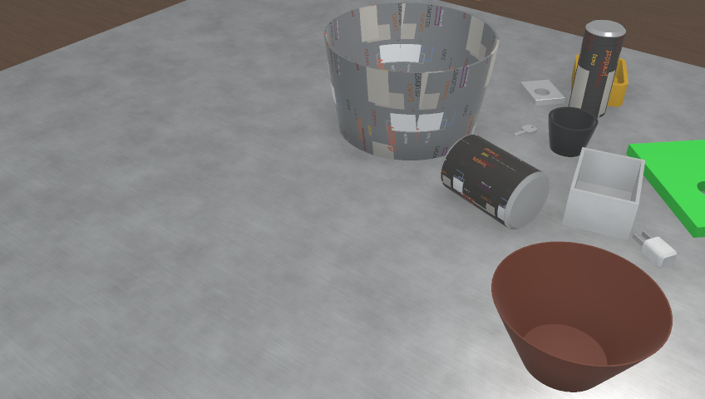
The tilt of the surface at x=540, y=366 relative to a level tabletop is 65 deg.
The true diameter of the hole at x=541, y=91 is 1 inch.
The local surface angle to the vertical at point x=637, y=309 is 25 deg.
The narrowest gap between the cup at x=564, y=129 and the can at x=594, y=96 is 2 inches.
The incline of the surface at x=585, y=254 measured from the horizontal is 66 deg.
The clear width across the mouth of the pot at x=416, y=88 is 9 inches.
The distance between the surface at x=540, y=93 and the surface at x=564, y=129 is 7 inches.
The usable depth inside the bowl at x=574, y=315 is 3 inches.
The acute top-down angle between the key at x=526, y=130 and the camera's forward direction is 57 deg.
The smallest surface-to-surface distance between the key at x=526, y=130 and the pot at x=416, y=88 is 2 inches.
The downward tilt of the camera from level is 37 deg.
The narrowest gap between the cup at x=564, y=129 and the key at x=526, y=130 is 1 inch.
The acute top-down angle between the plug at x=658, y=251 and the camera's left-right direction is 69 deg.
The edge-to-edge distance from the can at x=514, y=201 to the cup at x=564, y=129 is 4 inches.
